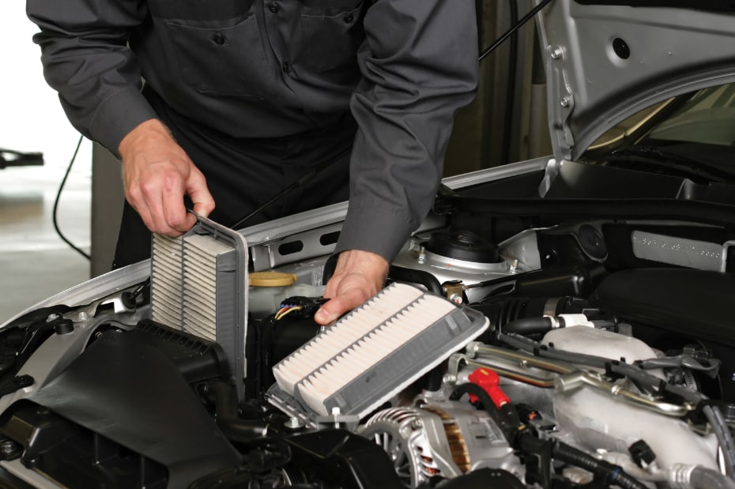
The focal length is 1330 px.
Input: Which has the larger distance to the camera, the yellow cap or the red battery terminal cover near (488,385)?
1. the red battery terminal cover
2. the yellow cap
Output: 2.
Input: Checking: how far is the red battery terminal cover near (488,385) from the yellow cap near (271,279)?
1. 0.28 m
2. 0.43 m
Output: 2.
